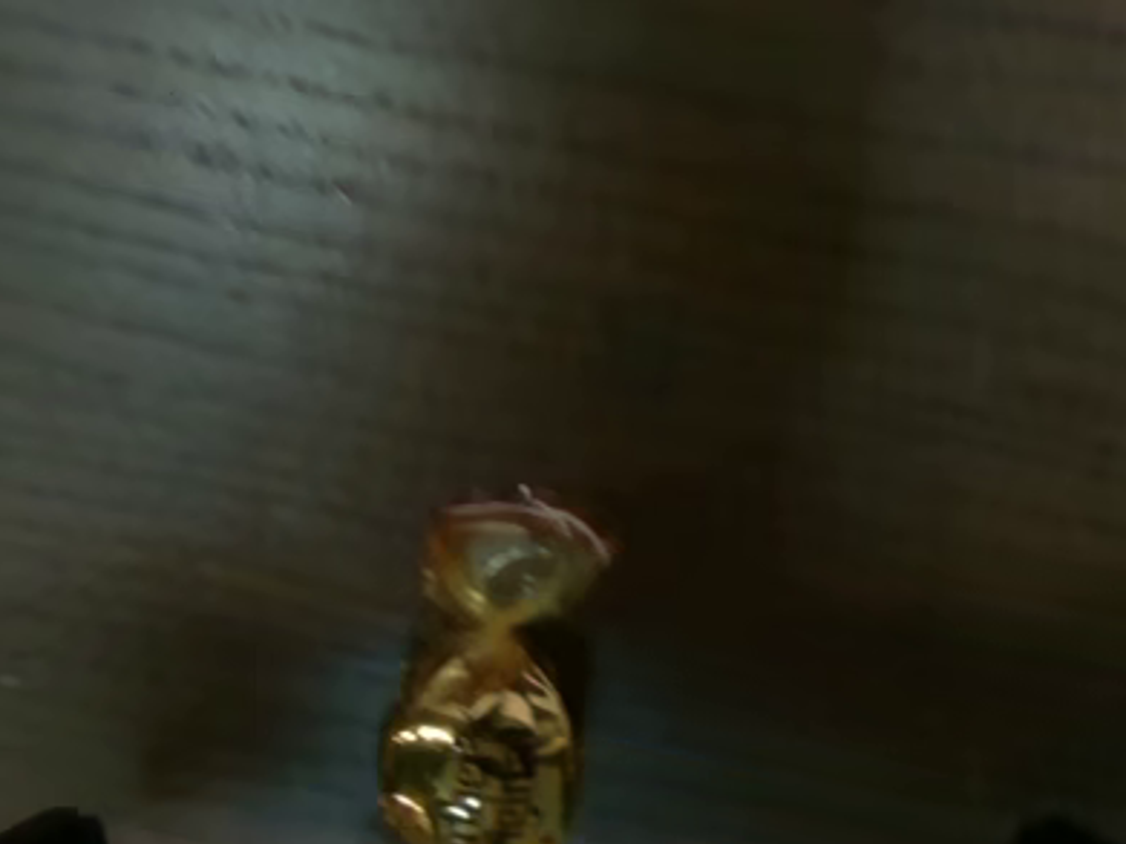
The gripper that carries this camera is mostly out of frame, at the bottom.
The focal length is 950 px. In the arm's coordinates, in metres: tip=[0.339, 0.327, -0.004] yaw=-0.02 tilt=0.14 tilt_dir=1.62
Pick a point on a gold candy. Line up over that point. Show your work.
Gold candy: pixel (476, 756)
Going straight down, the gripper lands at: (584, 761)
Gap right in the image ≈ -0.011 m
Gap up in the image ≈ 0.011 m
Image right, in the arm's axes = (cos(yaw), sin(yaw)) = (cos(-0.02), sin(-0.02)) = (1.000, -0.020)
Image up, in the arm's axes = (-sin(yaw), cos(yaw)) = (0.020, 1.000)
Move = gap right × image right + gap up × image up = -0.011 × (1.000, -0.020) + 0.011 × (0.020, 1.000) = (-0.011, 0.011) m
New position = tip + move = (0.339, 0.327) + (-0.011, 0.011) = (0.328, 0.338) m
Distance to move = √((-0.011)² + 0.011²) = 0.016 m
Lined up to begin with (within 0.02 m)? 0.016 < 0.02, so yes
